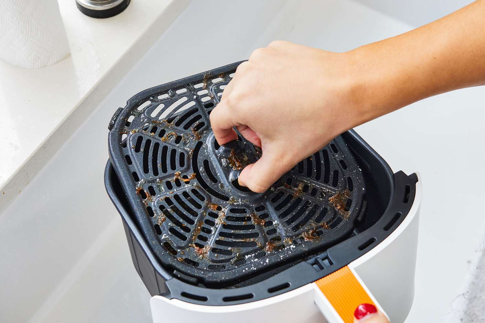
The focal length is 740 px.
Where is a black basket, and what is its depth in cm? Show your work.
Position in the image: (229, 213)
Endpoints: (107, 167), (389, 232)
Span in the image = sqrt((389 - 107)**2 + (232 - 167)**2) = 289 px
Physical span ~ 22.5 cm
Depth = focal length * physical span / span in the image = 740 * 22.5 / 289 = 57.6 cm
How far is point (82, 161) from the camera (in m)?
0.73
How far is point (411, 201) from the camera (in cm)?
55.2
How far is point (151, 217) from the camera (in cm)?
55.6
